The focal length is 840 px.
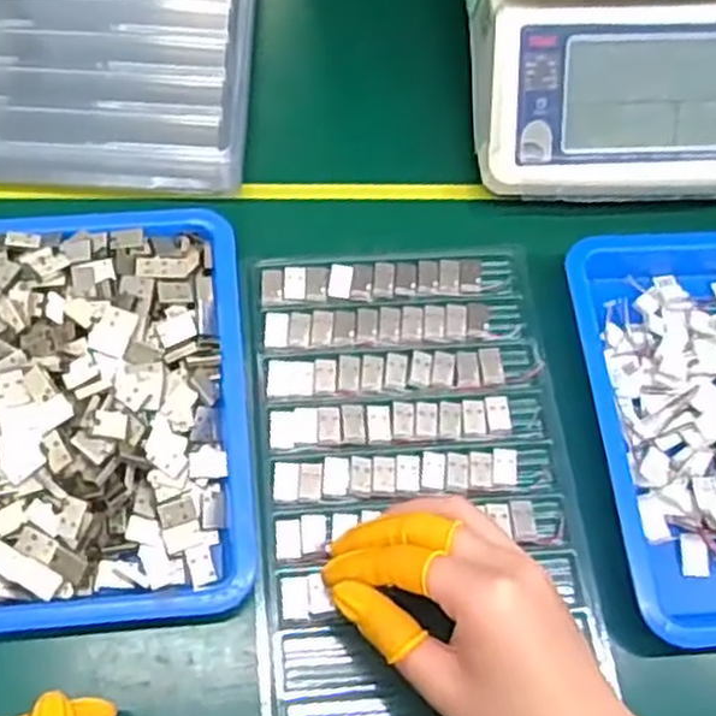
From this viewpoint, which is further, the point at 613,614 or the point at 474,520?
the point at 613,614

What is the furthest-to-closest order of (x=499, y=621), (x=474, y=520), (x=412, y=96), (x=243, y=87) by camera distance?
(x=412, y=96) > (x=243, y=87) > (x=474, y=520) > (x=499, y=621)

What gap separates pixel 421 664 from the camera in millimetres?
343

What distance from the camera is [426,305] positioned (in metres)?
0.473

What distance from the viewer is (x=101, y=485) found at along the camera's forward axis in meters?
0.391

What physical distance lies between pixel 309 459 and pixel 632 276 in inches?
8.53

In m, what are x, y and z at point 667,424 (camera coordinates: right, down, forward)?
(0.158, 0.034, 0.450)

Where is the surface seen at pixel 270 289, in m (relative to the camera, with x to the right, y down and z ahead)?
(-0.050, -0.039, 0.468)

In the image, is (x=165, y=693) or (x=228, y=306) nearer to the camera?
(x=165, y=693)

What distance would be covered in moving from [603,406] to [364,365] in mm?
124

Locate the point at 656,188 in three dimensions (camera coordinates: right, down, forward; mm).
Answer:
(173, -100, 506)

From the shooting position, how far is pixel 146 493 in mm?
402

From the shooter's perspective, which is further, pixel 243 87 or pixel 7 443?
pixel 243 87

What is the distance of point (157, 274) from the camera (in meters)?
0.445

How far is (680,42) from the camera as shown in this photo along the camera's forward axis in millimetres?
469

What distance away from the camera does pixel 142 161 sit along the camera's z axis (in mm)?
475

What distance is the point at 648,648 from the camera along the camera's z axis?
1.382ft

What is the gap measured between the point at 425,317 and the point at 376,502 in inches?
4.29

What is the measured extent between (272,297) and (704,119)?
0.865 feet

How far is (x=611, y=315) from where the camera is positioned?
47.9 centimetres

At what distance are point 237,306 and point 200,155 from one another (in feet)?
0.318

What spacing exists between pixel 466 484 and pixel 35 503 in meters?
0.211

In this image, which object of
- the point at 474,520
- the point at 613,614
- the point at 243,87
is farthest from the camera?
the point at 243,87
